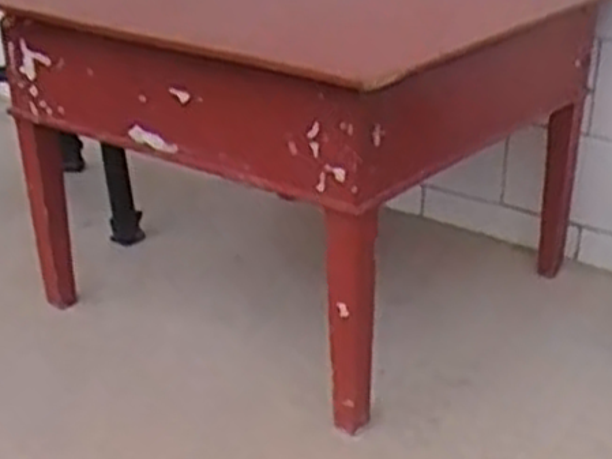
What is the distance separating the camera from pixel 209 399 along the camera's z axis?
4.044 ft

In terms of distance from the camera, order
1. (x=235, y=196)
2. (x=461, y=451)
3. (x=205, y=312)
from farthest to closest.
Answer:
(x=235, y=196), (x=205, y=312), (x=461, y=451)

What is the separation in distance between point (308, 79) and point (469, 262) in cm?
63.0

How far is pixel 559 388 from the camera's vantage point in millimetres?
1263

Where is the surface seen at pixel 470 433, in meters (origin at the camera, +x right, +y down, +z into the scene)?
(0.189, 0.234, 1.168)

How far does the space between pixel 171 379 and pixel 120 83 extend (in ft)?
1.203

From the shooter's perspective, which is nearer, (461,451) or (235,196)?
(461,451)

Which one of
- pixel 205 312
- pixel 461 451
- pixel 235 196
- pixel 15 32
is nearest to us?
pixel 461 451

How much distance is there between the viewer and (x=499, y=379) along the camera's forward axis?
127.6 cm

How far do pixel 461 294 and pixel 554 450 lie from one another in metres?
0.368

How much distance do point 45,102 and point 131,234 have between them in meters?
0.368

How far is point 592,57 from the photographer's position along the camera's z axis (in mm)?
1461

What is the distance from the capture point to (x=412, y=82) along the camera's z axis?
107.1 centimetres

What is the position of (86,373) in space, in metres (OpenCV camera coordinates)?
(-0.273, 0.180, 1.290)

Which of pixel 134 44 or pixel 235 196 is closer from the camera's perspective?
pixel 134 44

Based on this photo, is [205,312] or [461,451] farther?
[205,312]

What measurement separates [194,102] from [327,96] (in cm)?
20.9

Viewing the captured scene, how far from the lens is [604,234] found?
1553mm

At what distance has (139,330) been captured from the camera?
4.573 feet

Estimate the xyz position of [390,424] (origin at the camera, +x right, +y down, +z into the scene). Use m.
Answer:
(0.098, 0.227, 1.192)

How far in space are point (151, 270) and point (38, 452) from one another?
0.472 metres

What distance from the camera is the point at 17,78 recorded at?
1388mm

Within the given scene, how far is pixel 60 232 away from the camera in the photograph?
1498 millimetres
